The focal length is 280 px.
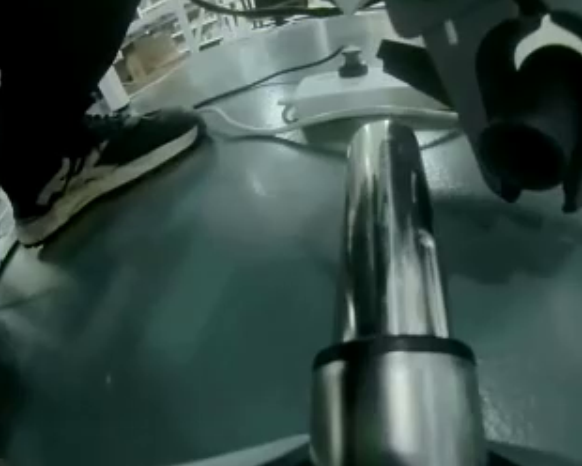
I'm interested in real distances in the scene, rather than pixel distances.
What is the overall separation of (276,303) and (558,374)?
15.2cm

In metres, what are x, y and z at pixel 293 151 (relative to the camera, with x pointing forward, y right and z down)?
(0.286, 0.001, -0.079)

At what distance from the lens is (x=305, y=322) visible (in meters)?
0.146

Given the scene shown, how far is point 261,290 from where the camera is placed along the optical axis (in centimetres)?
17.3

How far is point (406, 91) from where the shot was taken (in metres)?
0.279

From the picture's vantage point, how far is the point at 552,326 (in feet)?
0.306

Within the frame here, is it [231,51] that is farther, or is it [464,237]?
[231,51]

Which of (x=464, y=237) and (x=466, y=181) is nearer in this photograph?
(x=464, y=237)

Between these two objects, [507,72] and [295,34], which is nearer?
[507,72]

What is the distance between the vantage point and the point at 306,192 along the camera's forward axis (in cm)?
22.8

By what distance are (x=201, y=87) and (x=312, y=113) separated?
0.460 meters

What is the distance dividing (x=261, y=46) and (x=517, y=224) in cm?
96.1

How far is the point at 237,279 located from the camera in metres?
0.187

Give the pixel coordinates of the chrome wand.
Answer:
[389,265]

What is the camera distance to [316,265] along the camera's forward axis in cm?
17.1

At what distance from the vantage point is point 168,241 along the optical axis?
250 millimetres

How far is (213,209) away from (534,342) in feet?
0.828

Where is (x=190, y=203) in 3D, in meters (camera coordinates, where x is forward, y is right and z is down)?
(0.280, -0.094, -0.028)
